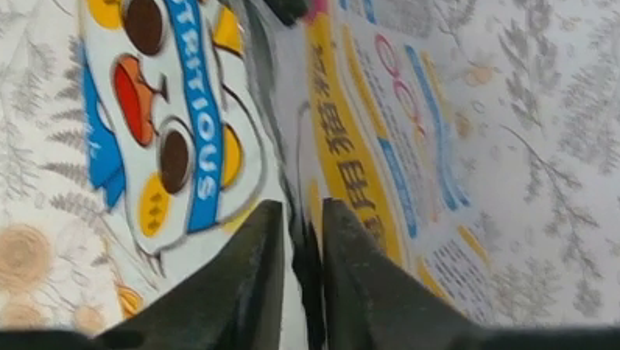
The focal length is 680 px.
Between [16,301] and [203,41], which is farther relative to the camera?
[16,301]

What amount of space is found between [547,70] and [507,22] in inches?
1.59

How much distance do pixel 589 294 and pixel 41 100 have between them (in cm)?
35.9

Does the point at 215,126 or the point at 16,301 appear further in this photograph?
the point at 16,301

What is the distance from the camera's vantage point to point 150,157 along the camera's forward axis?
0.800 ft

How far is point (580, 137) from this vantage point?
16.90 inches

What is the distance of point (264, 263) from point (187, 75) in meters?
0.12

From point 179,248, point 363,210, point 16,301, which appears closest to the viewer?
point 363,210

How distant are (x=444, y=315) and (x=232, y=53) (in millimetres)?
129

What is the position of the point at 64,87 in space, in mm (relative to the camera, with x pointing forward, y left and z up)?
(411, 151, 54)

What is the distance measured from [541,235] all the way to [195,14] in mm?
294

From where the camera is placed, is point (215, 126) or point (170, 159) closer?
point (215, 126)

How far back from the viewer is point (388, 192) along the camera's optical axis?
0.700ft

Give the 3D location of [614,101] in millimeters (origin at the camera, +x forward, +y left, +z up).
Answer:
(432, -196, 48)

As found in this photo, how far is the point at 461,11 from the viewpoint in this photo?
430mm

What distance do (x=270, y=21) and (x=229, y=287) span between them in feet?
0.24

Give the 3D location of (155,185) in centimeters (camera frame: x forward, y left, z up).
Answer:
(24.0, 5.5, -0.4)

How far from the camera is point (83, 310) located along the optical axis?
0.40 m

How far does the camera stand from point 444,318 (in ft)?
0.27

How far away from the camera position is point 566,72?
1.416 feet

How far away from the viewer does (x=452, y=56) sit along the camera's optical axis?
428 millimetres

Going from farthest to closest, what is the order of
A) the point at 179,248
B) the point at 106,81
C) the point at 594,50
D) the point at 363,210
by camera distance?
the point at 594,50, the point at 106,81, the point at 179,248, the point at 363,210

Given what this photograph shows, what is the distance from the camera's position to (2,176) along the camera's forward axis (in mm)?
406
